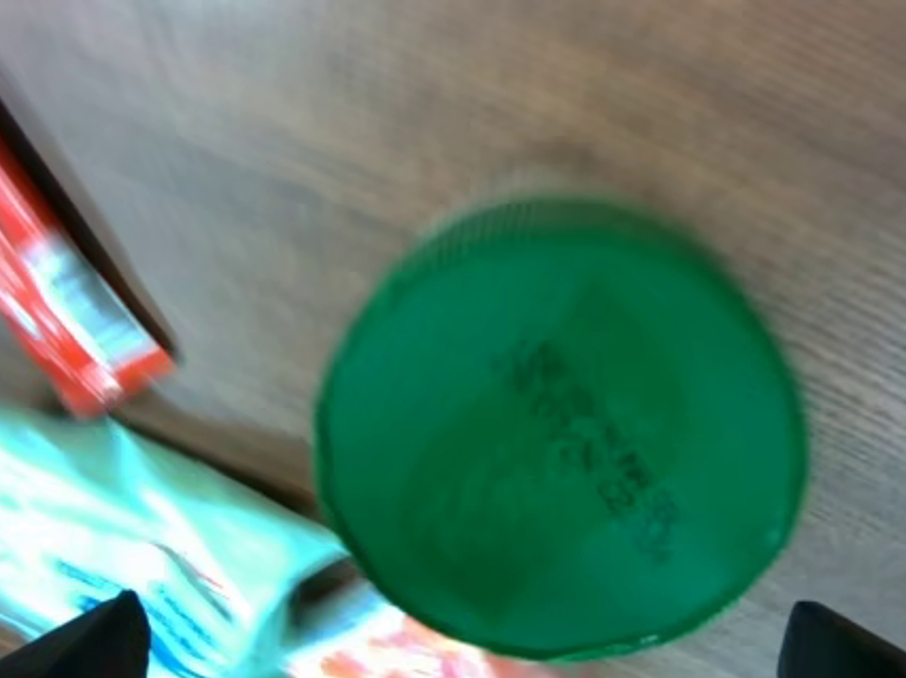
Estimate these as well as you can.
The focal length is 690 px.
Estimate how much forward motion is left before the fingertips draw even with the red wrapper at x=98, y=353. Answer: Roughly 9.4 centimetres ahead of the tips.
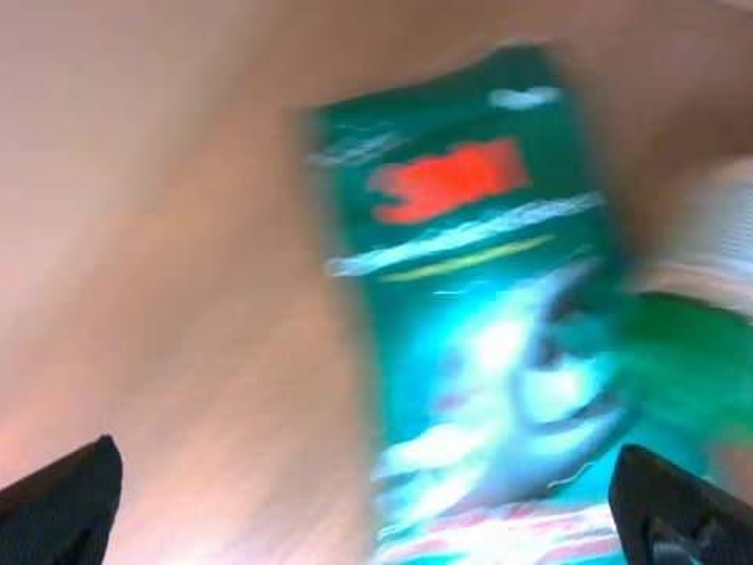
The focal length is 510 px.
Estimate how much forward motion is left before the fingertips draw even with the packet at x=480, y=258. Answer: Roughly 15.0 centimetres ahead of the tips.
